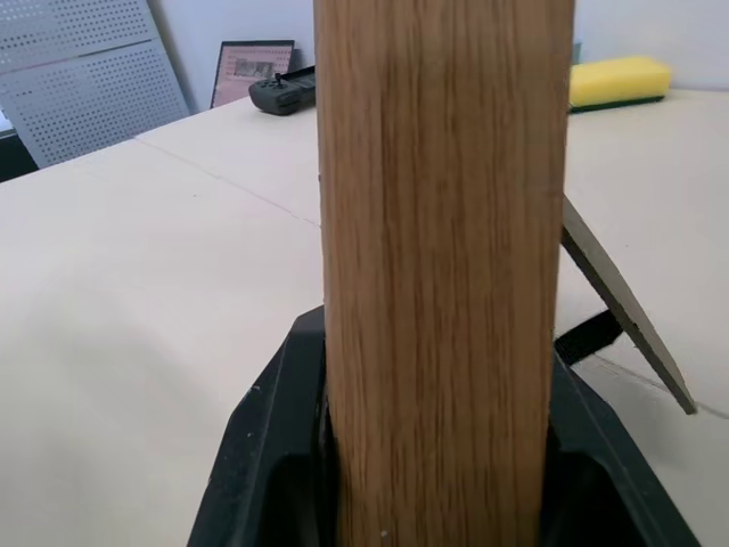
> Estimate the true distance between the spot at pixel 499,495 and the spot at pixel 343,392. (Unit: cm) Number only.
2.5
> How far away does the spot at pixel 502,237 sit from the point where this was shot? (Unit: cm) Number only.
5.4
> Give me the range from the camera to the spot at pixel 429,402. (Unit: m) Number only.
0.056
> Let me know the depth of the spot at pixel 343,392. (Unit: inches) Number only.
2.3
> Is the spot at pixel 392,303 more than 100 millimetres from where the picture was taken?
nope
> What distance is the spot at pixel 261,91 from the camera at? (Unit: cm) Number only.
65.7
